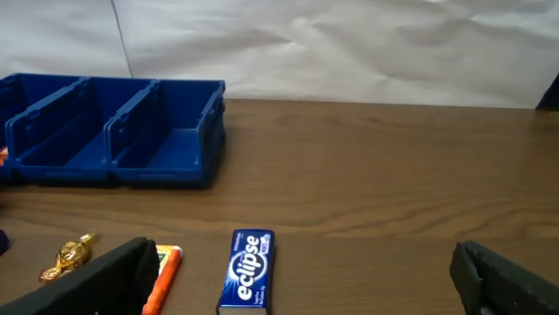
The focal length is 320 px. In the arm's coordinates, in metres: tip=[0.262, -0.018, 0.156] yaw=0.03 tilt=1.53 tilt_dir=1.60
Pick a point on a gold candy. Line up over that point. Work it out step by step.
Gold candy: at (72, 257)
Where the gripper would land: below the image
Offset right in the image ~ -0.200 m
Offset up in the image ~ 0.108 m
Image right, in the arm's axes = (cos(yaw), sin(yaw)) = (cos(0.03), sin(0.03)) = (1.000, 0.030)
Image up, in the arm's axes = (-sin(yaw), cos(yaw)) = (-0.030, 1.000)
Move = offset right * image right + offset up * image up = -0.200 * (1.000, 0.030) + 0.108 * (-0.030, 1.000) = (-0.203, 0.102) m
Goal = tip + move = (0.262, -0.018) + (-0.203, 0.102) = (0.059, 0.084) m
Length of the move = sqrt((-0.203)**2 + 0.102**2) = 0.227 m
Lined up to begin with (within 0.02 m)? 0.227 >= 0.02, so no
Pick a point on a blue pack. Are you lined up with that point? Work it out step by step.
Blue pack: at (246, 294)
Where the gripper would land: below the image
Offset right in the image ~ -0.042 m
Offset up in the image ~ 0.075 m
Image right, in the arm's axes = (cos(yaw), sin(yaw)) = (cos(0.03), sin(0.03)) = (1.000, 0.030)
Image up, in the arm's axes = (-sin(yaw), cos(yaw)) = (-0.030, 1.000)
Move = offset right * image right + offset up * image up = -0.042 * (1.000, 0.030) + 0.075 * (-0.030, 1.000) = (-0.044, 0.074) m
Goal = tip + move = (0.262, -0.018) + (-0.044, 0.074) = (0.218, 0.056) m
Length of the move = sqrt((-0.044)**2 + 0.074**2) = 0.086 m
Lined up (within 0.02 m)? 0.086 >= 0.02, so no
